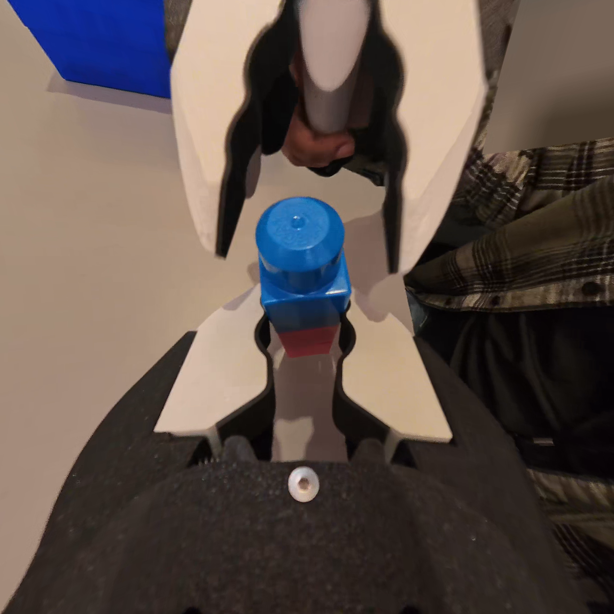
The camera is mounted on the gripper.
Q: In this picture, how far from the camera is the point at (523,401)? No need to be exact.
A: 25 cm, roughly.
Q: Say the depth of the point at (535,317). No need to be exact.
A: Approximately 26 cm.
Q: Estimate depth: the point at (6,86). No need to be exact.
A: Around 30 cm.
